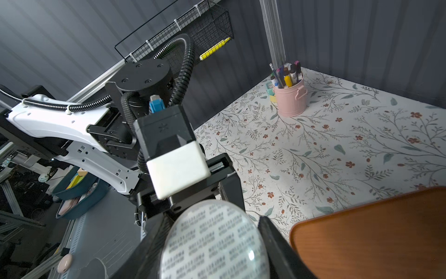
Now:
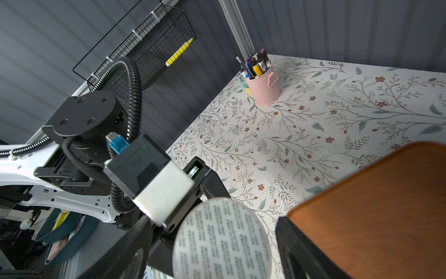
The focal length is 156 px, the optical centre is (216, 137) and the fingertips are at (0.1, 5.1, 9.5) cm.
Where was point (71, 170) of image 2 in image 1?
[118, 132]
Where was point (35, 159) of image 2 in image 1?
[86, 117]
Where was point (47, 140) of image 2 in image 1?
[102, 102]
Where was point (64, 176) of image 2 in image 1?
[112, 136]
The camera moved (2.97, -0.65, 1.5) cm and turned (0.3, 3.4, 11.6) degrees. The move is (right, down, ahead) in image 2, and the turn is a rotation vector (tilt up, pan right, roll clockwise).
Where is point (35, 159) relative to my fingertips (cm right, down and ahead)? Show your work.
Same point in image 1: (86, 117)
Lens distortion: small
With the camera's turn undone = (86, 117) rotated by (-0.3, -3.4, -11.6) degrees = (68, 146)
Shift in x = 68 - 35 = 33 px
Pixels from centre = 68 - 216 = -148 px
Depth = (focal length * move right - pixels from centre * move ahead) / shift = (156 * 2.97 - (-148) * 1.5) / 33 = (463.32 - (-222)) / 33 = 685.32 / 33 = 20.8 cm
Right of the camera = (x - centre x) * depth / focal length = (35 - 216) * 20.8 / 156 = -24.1 cm
Down from the camera = (y - centre y) * depth / focal length = (159 - 137) * 20.8 / 156 = 2.9 cm
From the fingertips = (right, down, depth) - fingertips = (-24.1, 2.9, 20.8) - (0.1, 5.1, 9.5) = (-24.2, -2.2, 11.3) cm
Is that point where the fingertips would close? no
